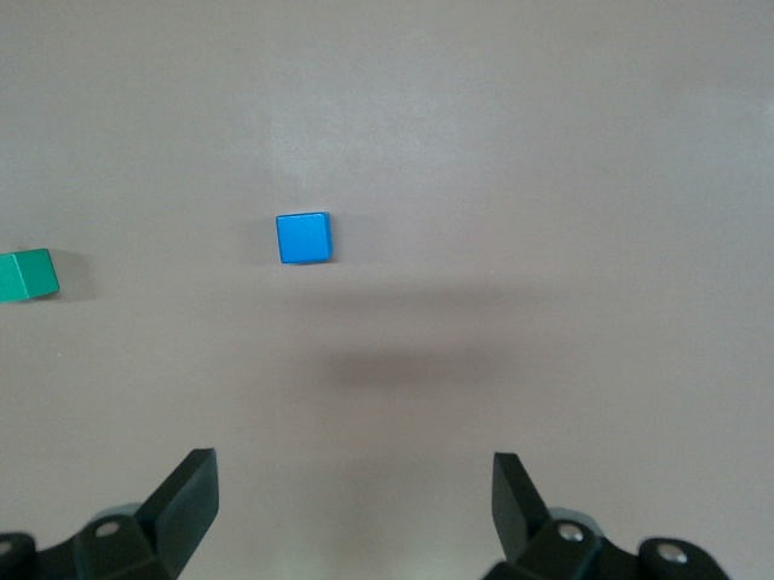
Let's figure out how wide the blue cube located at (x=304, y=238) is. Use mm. ~55 mm
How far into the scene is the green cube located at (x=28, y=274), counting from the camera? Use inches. ~19.5 in
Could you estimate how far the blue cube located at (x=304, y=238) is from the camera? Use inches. ~19.2 in
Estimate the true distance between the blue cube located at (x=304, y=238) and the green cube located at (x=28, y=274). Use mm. ~300 mm
